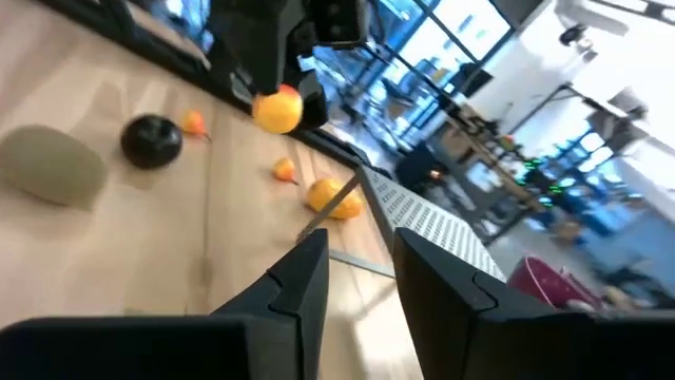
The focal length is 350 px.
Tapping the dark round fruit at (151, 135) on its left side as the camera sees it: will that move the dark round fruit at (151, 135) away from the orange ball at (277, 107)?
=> no
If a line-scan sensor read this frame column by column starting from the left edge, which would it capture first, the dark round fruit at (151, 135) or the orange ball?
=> the dark round fruit
